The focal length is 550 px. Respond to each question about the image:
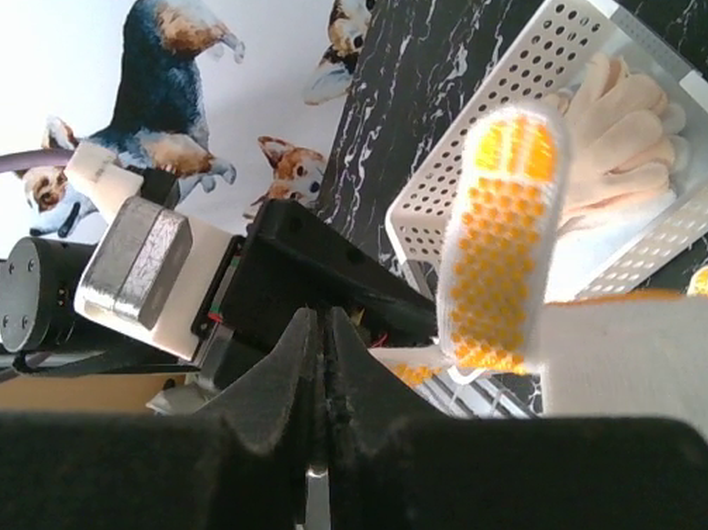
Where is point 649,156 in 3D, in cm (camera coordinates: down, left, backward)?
(-8.4, -22.7, -42.7)

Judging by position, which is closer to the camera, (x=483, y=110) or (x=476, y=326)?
(x=476, y=326)

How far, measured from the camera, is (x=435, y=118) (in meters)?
0.678

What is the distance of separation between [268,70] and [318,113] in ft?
0.376

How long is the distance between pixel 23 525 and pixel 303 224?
0.217m

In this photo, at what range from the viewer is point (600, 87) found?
1.513 ft

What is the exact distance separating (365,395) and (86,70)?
2.564 feet

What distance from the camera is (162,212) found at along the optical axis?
0.653ft

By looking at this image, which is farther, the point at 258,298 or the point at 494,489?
the point at 258,298

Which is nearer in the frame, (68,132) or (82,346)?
(82,346)

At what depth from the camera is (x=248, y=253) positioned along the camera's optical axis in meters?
0.237

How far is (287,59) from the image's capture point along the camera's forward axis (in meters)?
0.851

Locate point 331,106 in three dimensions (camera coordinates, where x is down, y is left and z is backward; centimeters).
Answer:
(-26.9, 3.8, -92.2)

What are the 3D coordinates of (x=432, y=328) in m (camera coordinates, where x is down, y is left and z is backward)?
(0.030, -0.037, -0.263)

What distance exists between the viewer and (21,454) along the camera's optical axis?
0.101 ft

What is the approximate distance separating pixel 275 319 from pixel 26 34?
650 mm

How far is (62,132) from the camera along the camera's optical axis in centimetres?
73.5

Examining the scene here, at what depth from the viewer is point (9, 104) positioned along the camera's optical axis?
689 millimetres

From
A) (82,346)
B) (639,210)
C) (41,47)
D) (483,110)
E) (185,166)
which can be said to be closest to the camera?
(82,346)

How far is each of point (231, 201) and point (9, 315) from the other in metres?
0.654

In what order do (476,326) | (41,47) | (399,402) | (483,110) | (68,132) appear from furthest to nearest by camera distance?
1. (68,132)
2. (41,47)
3. (483,110)
4. (476,326)
5. (399,402)

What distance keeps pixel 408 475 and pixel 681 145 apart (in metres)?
0.465

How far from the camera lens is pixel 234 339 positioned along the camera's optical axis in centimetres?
22.5
